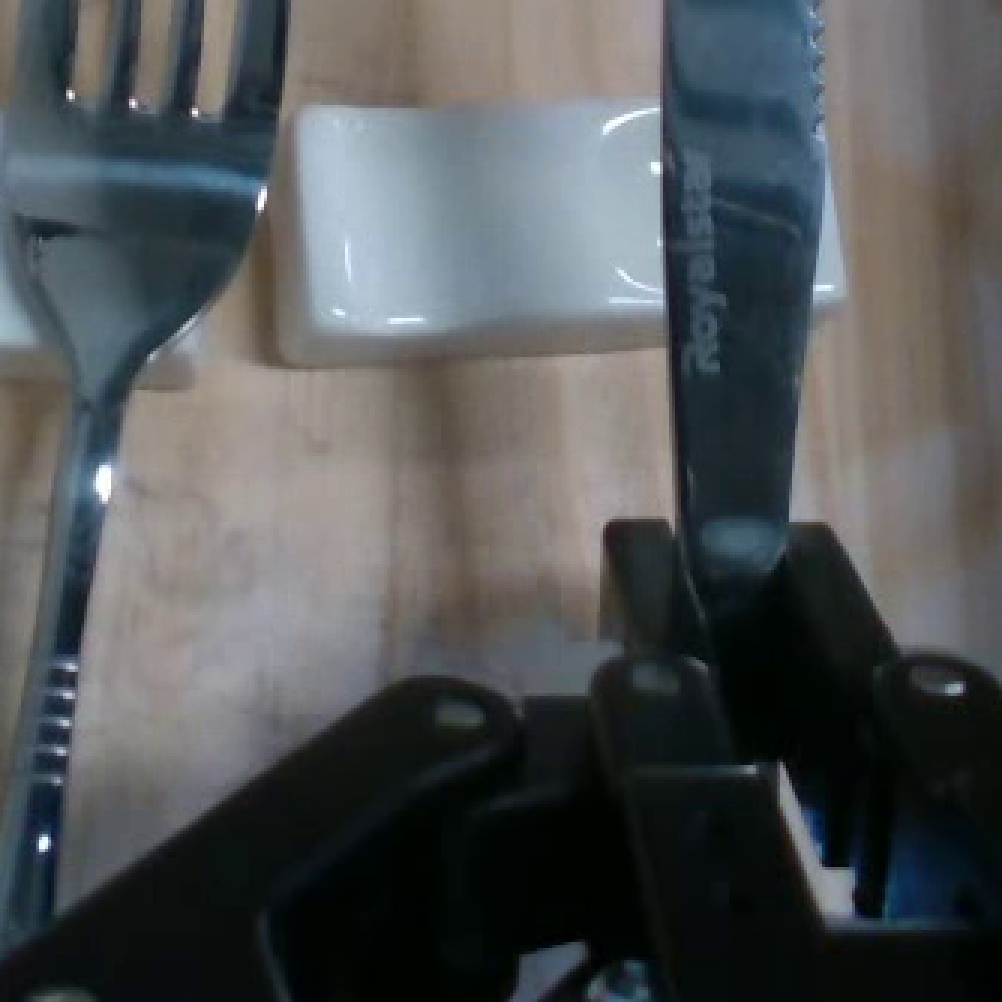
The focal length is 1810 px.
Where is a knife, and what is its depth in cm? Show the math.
Location: (742, 181)
Endpoints: (664, 133), (820, 133)
Apparent size = 820 − 664 = 156 px
Real size ≈ 1.4 cm
Depth = focal length × real size / apparent size = 1810 × 1.4 / 156 = 16.2 cm
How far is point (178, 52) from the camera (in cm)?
22.2
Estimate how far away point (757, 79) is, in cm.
16.1
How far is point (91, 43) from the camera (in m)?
0.231
